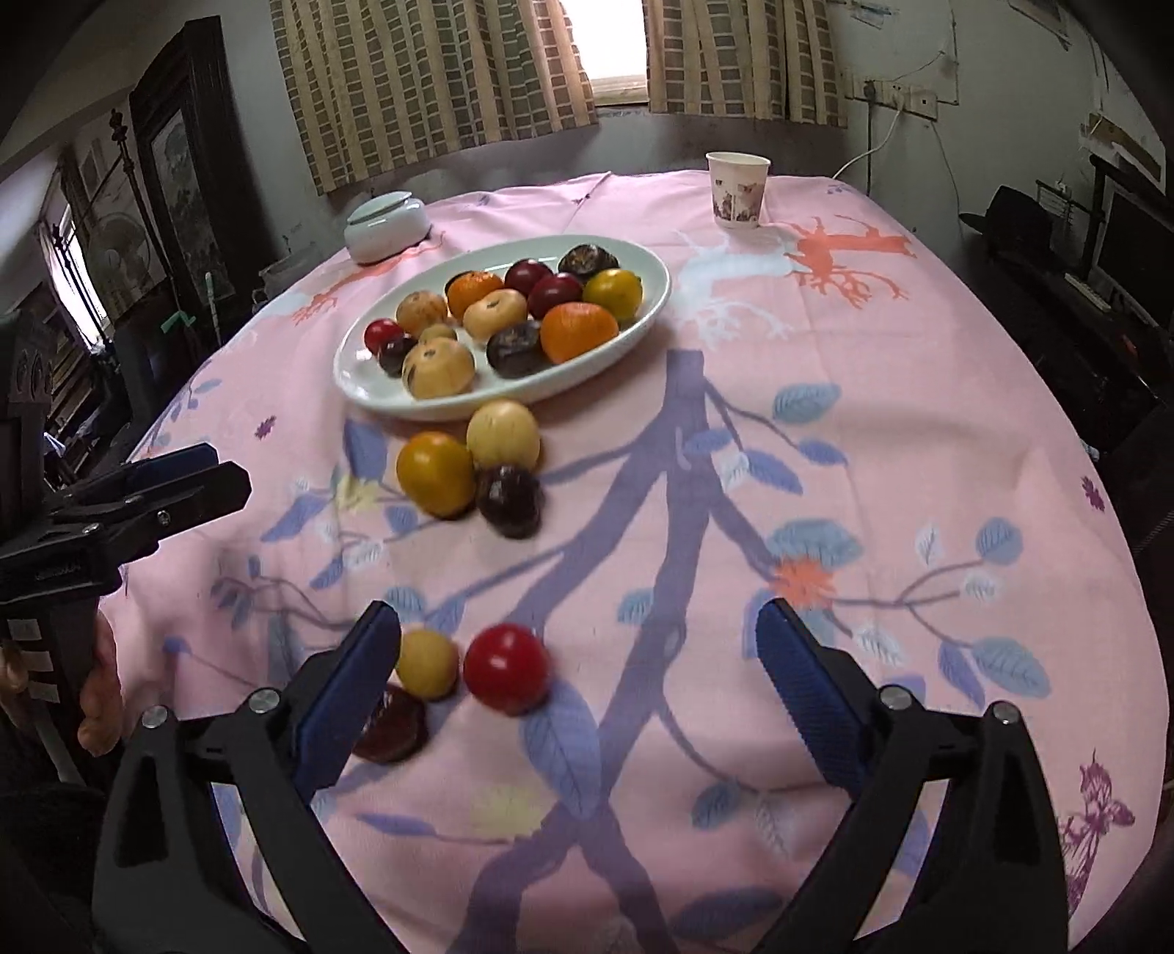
(1) Suppose the image is rotated 180 degrees. Which of the orange at pixel (577, 326) or the red fruit at pixel (507, 660) would end up nearer the top edge?
Solution: the red fruit
(2) Does the red fruit at pixel (507, 660) miss out on being the more distant of it and the orange at pixel (577, 326) from the lens?
Solution: yes
(3) Suppose a cable pulls the orange at pixel (577, 326) and the red fruit at pixel (507, 660) toward the lens at the same speed. Does the orange at pixel (577, 326) arrive first?
Solution: no
